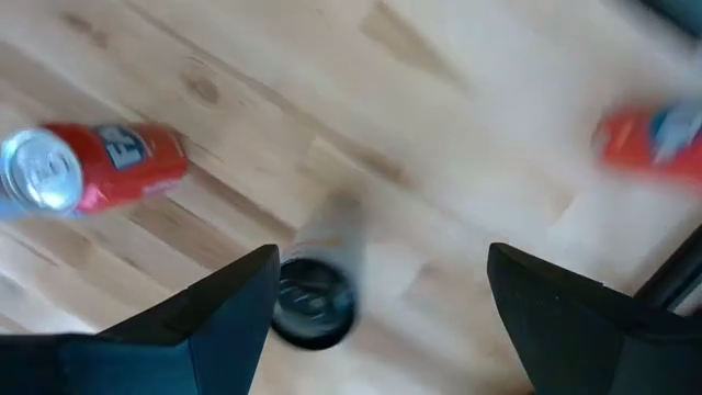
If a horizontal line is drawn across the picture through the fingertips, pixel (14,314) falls below it.
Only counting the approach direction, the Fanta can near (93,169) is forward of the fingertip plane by 4.8 in.
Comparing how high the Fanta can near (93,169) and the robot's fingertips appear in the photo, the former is higher.
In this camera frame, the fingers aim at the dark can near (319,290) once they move down.
